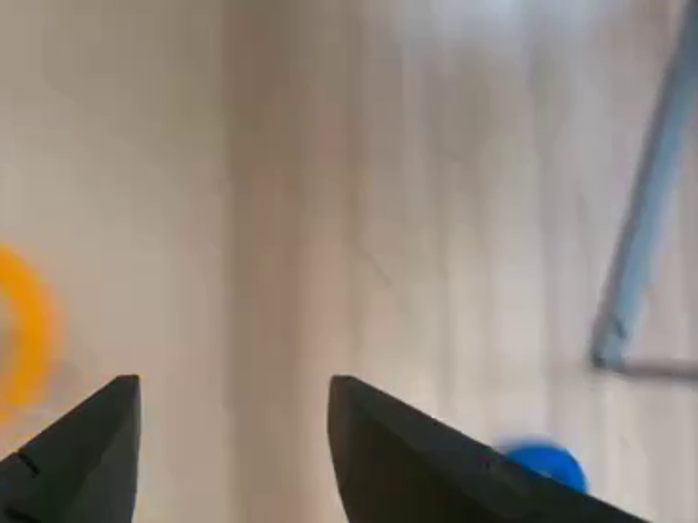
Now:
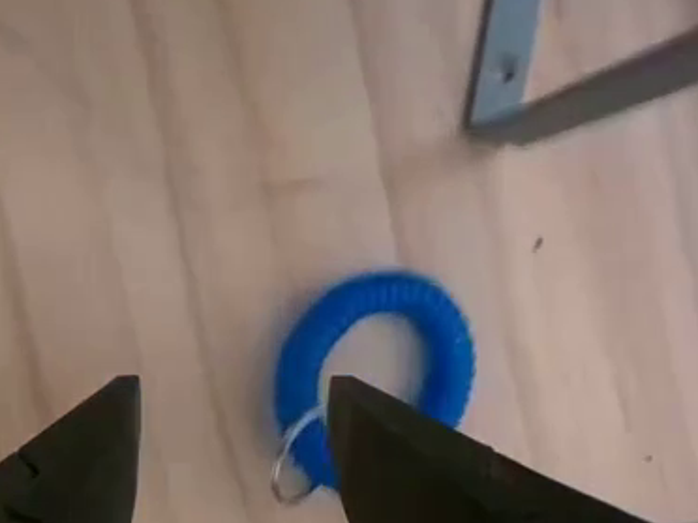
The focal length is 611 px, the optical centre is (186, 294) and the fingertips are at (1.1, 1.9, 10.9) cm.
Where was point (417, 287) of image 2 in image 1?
[558, 454]
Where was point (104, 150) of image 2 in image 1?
[412, 350]
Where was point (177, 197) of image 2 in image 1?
[442, 382]
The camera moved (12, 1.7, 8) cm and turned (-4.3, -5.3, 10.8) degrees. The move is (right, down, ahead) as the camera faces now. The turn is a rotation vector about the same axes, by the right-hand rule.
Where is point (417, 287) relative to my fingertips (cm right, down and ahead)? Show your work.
Same point in image 1: (558, 454)
Lens distortion: small
Without the rotation = (558, 454) rotated by (4.3, 5.3, -10.8) degrees = (656, 334)
Disparity in x = 656 - 417 = 239 px
Pixels from centre = 656 - 186 = 470 px
Depth = (focal length * move right - pixels from centre * move ahead) / disparity = (611 * 12 - 470 * 8) / 239 = (7332 - 3760) / 239 = 3572 / 239 = 14.9 cm
Right of the camera = (x - centre x) * depth / focal length = (417 - 186) * 14.9 / 611 = 5.6 cm
Down from the camera = (y - centre y) * depth / focal length = (287 - 294) * 14.9 / 611 = -0.2 cm
Offset = (right, down, depth) - fingertips = (5.6, -0.2, 14.9) - (1.1, 1.9, 10.9) = (4.5, -2.1, 4.0) cm
Would the fingertips close on that exact spot? no
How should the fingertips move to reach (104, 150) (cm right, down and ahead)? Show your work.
Same point in image 1: (412, 350)
Lens distortion: small
Without the rotation = (412, 350) rotated by (4.3, 5.3, -10.8) degrees = (481, 255)
Disparity in x = 481 - 104 = 377 px
Pixels from centre = 481 - 186 = 295 px
Depth = (focal length * move right - pixels from centre * move ahead) / disparity = (611 * 12 - 295 * 8) / 377 = (7332 - 2360) / 377 = 4972 / 377 = 13.2 cm
Right of the camera = (x - centre x) * depth / focal length = (104 - 186) * 13.2 / 611 = -1.8 cm
Down from the camera = (y - centre y) * depth / focal length = (150 - 294) * 13.2 / 611 = -3.1 cm
Offset = (right, down, depth) - fingertips = (-1.8, -3.1, 13.2) - (1.1, 1.9, 10.9) = (-2.9, -5.0, 2.3) cm
Would the fingertips close on that exact spot? no
